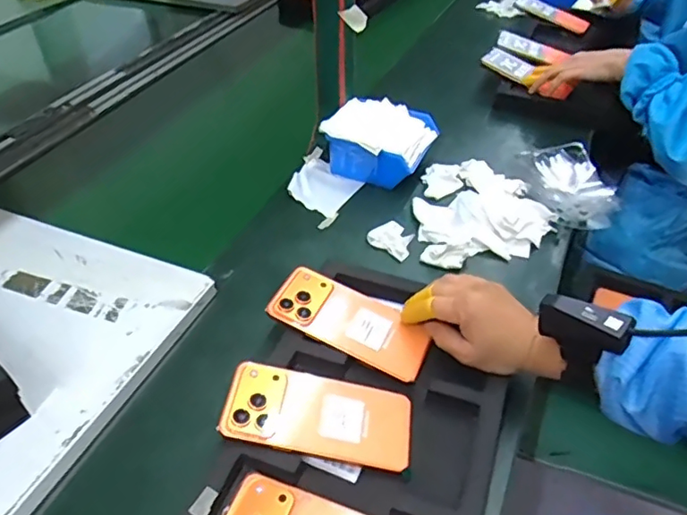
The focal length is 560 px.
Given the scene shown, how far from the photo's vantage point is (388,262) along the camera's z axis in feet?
2.264

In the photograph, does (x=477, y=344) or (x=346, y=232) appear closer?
(x=477, y=344)

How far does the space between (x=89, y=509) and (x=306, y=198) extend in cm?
45.4

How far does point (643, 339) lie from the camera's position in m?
0.427

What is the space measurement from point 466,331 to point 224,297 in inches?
11.16

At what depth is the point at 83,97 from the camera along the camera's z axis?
1029mm

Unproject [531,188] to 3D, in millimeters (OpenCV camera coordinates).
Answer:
(258, -95, 772)

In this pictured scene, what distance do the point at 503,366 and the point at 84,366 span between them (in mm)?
400

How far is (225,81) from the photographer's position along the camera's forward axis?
1669 millimetres

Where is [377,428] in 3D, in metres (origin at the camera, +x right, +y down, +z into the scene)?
(0.031, 0.152, 0.499)

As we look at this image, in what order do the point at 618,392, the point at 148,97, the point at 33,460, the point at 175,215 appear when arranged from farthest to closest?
the point at 175,215, the point at 148,97, the point at 33,460, the point at 618,392

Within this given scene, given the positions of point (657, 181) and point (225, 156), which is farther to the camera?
point (225, 156)

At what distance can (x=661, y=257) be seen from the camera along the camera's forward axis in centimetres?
106.5

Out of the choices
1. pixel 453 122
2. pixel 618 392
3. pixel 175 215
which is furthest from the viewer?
pixel 175 215

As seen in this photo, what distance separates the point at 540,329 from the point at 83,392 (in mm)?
418

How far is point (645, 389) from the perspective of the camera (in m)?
0.422

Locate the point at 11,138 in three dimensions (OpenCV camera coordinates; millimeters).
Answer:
(-545, -196, 922)

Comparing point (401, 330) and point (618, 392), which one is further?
point (401, 330)

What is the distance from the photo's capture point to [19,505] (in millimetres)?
450

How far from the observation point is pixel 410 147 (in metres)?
0.769

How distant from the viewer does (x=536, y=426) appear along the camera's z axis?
2.451ft

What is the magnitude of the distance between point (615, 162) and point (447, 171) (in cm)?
43.3

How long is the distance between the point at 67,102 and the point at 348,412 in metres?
0.831
